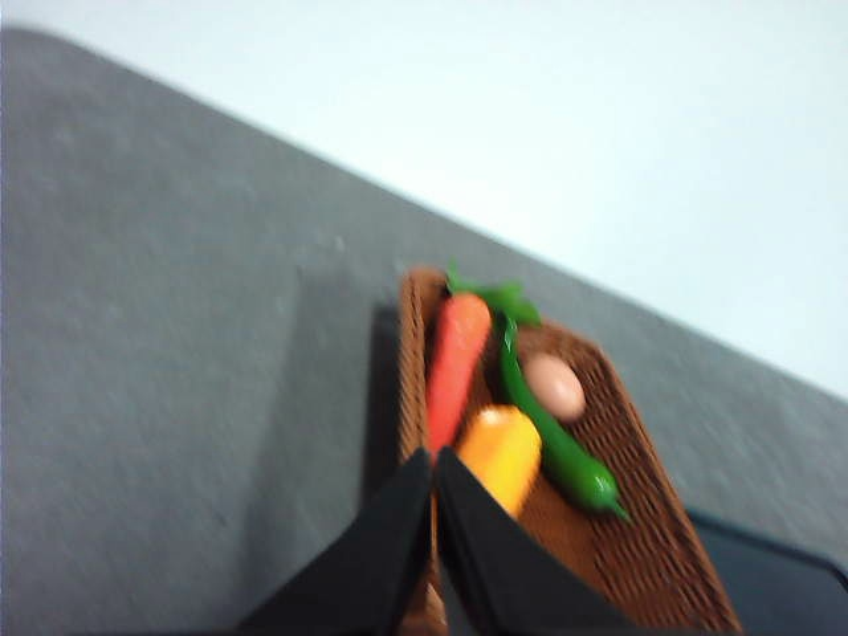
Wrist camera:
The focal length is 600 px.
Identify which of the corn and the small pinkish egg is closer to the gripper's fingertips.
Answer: the corn
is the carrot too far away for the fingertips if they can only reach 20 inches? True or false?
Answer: false
